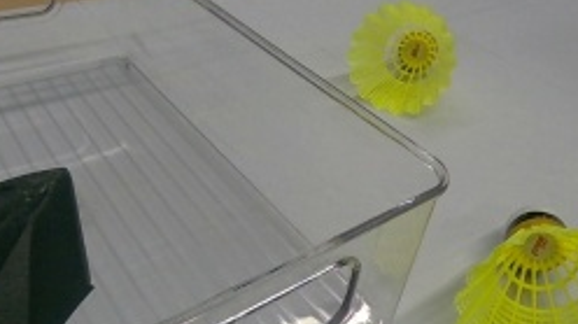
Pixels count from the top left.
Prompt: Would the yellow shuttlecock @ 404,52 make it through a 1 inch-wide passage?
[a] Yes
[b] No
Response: [b]

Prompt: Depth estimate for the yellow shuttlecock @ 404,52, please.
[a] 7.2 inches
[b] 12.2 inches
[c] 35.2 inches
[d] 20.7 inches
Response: [b]

